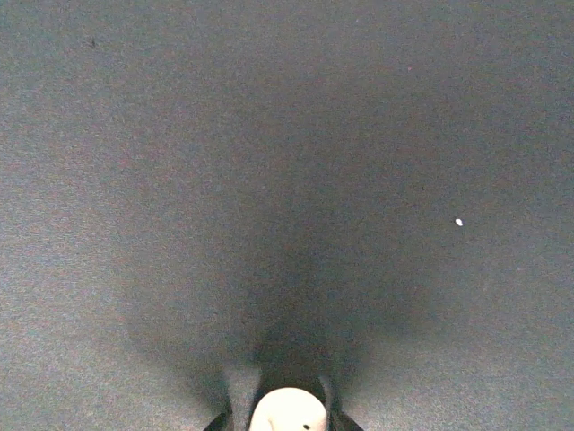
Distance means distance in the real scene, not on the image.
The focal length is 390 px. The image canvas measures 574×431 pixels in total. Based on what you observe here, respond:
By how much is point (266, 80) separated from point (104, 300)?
0.074 metres

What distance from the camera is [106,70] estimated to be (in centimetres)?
10.0

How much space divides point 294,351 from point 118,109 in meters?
0.081

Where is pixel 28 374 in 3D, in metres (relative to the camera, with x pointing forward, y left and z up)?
(0.105, 0.073, -0.045)

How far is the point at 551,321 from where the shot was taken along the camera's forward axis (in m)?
0.111

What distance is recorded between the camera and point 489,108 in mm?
106

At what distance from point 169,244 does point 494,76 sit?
9.8cm

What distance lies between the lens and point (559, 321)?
0.366 feet

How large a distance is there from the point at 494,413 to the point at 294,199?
0.276ft

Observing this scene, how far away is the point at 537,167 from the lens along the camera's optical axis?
108 mm

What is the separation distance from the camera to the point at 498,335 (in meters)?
0.111

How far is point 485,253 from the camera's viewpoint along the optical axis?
0.109 metres

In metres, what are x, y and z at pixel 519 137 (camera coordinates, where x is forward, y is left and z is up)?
(0.107, -0.063, 0.021)

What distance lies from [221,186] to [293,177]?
19mm

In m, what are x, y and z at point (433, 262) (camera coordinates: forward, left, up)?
(0.108, -0.040, -0.013)

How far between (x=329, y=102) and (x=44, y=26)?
77 millimetres

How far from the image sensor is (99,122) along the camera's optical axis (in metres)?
0.101

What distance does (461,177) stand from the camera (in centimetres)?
10.7
